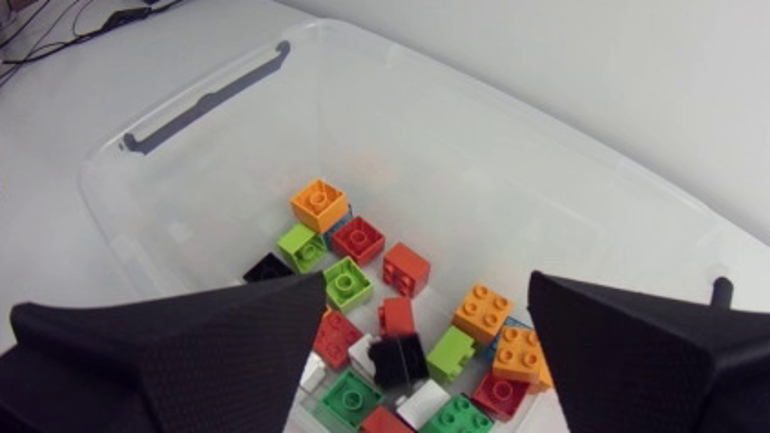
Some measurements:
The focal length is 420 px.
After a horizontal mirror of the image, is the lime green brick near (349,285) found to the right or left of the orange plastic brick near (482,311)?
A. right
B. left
A
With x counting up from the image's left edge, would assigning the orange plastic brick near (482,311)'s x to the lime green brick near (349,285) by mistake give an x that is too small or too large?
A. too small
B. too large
B
